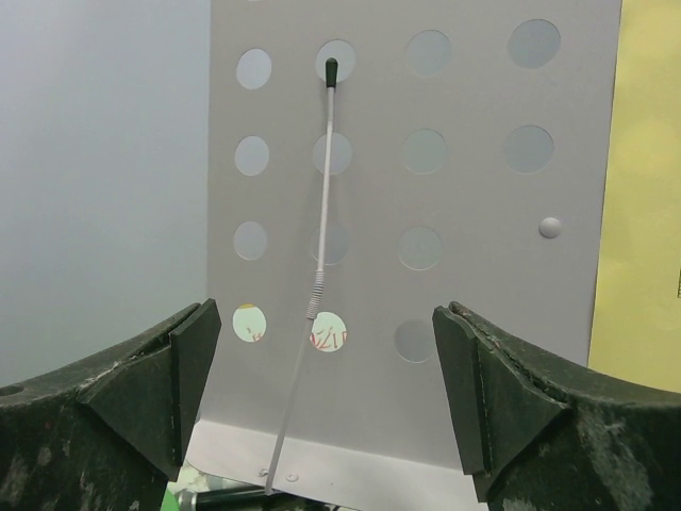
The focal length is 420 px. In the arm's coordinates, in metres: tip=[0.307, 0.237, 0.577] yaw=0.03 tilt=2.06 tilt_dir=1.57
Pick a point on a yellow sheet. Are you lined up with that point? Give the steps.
Yellow sheet: at (636, 316)
Going straight down, the gripper lands at: (346, 486)
Offset right in the picture ≈ 0.119 m
Offset up in the picture ≈ 0.011 m
Picture right, in the arm's axes = (cos(yaw), sin(yaw)) = (cos(0.03), sin(0.03)) = (1.000, 0.030)
Picture up, in the arm's axes = (-sin(yaw), cos(yaw)) = (-0.030, 1.000)
Move = offset right * picture right + offset up * picture up = 0.119 * (1.000, 0.030) + 0.011 * (-0.030, 1.000) = (0.119, 0.015) m
Target = tip + move = (0.307, 0.237) + (0.119, 0.015) = (0.426, 0.252) m
Distance to move = sqrt(0.119^2 + 0.015^2) = 0.120 m
Lined up (within 0.02 m)? 0.120 >= 0.02, so no
